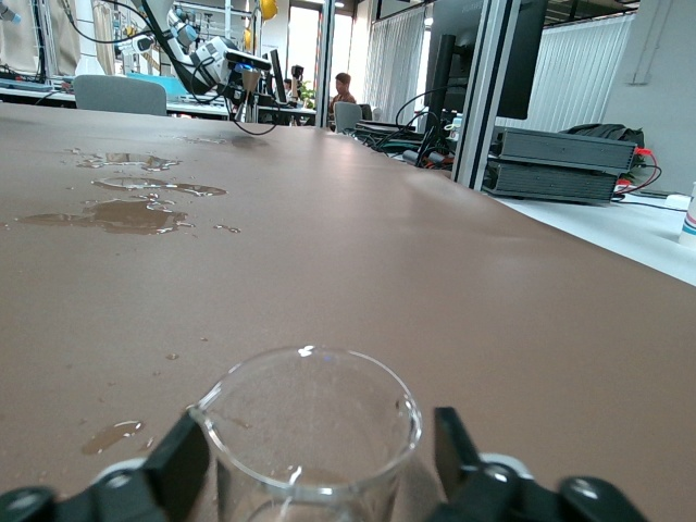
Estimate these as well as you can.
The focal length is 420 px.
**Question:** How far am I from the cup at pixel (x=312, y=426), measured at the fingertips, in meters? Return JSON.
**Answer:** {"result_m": 0.006}

